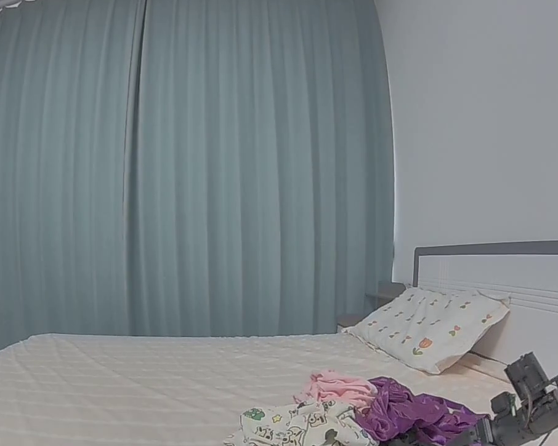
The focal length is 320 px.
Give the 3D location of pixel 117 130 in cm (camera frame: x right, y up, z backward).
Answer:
(-96.4, 61.5, -185.2)

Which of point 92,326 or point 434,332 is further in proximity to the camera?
point 92,326

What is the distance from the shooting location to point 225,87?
6.498 ft

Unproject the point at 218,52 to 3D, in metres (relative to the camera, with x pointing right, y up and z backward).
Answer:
(-0.359, 1.116, -2.005)

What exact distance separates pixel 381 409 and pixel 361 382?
82 millimetres

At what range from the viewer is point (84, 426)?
517 millimetres

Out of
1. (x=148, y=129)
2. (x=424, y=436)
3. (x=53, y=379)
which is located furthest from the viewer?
(x=148, y=129)

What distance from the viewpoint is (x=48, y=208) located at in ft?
5.71

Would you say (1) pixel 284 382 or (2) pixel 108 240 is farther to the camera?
(2) pixel 108 240

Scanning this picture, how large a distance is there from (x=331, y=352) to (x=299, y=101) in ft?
4.98

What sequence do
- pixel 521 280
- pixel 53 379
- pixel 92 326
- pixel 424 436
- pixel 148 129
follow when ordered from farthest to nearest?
pixel 148 129, pixel 92 326, pixel 521 280, pixel 53 379, pixel 424 436

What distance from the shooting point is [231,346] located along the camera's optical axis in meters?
1.28

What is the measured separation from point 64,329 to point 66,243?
551mm

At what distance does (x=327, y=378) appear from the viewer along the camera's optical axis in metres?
0.64

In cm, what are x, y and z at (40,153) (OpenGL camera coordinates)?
(-150.3, 53.6, -177.1)

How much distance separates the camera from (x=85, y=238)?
175.0 centimetres

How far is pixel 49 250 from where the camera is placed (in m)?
1.71

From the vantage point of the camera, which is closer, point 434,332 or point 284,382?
point 284,382

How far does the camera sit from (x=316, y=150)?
200.8cm

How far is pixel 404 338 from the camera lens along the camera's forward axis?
3.720ft

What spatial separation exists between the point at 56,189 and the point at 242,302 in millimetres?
1383

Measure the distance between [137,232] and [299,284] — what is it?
101.8cm

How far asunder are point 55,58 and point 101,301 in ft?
5.66
